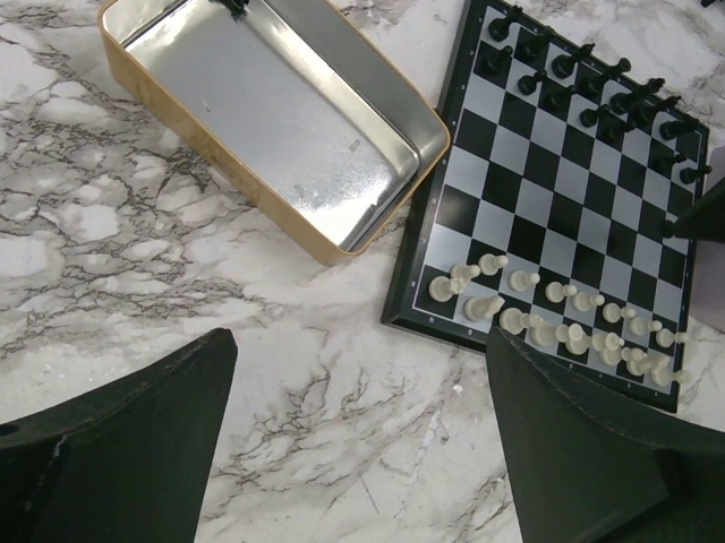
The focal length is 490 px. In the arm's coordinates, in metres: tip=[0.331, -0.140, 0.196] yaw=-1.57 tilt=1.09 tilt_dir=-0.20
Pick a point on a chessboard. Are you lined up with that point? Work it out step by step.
Chessboard: pixel (570, 172)
Going straight down, the gripper lands at: (267, 354)
Error right in the picture ≈ 0.238 m
Error up in the picture ≈ 0.150 m
Picture right, in the arm's axes = (cos(yaw), sin(yaw)) = (cos(-1.57), sin(-1.57)) = (0.001, -1.000)
Picture up, in the arm's axes = (-sin(yaw), cos(yaw)) = (1.000, 0.001)
Move = error right * picture right + error up * picture up = 0.238 * (0.001, -1.000) + 0.150 * (1.000, 0.001) = (0.150, -0.238) m
Goal = tip + move = (0.331, -0.140) + (0.150, -0.238) = (0.481, -0.378) m
Distance to move = sqrt(0.150^2 + (-0.238)^2) = 0.281 m
Lined up (within 0.02 m)? 0.281 >= 0.02, so no
